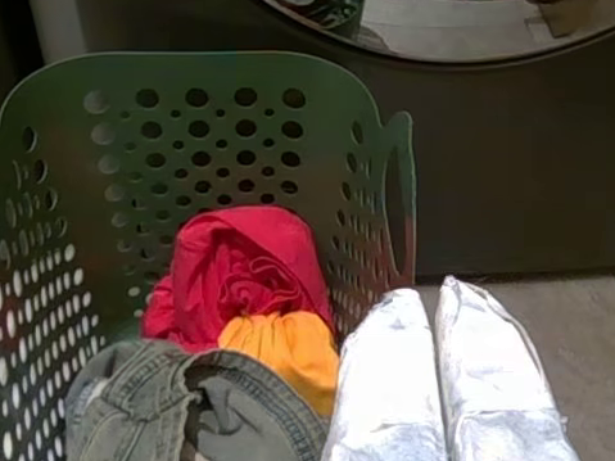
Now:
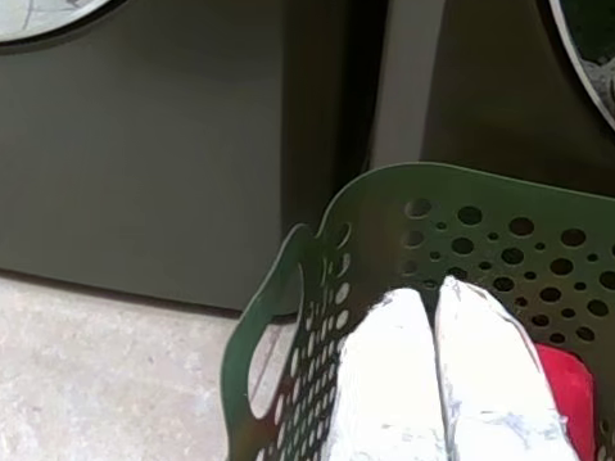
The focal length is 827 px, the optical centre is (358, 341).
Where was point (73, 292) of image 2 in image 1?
out of view
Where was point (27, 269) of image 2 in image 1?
out of view
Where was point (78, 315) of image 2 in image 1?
out of view
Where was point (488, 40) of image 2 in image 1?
out of view
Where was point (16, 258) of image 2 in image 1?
out of view
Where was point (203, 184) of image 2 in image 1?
out of view
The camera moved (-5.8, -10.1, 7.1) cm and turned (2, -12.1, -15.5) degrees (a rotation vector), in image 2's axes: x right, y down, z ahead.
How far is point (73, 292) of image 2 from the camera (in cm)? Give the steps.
Same point in image 1: out of view, so can't triangulate
Depth by eye ≈ 92.7 cm
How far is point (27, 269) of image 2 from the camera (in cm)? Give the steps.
Same point in image 1: out of view, so can't triangulate
Depth by eye ≈ 89.9 cm
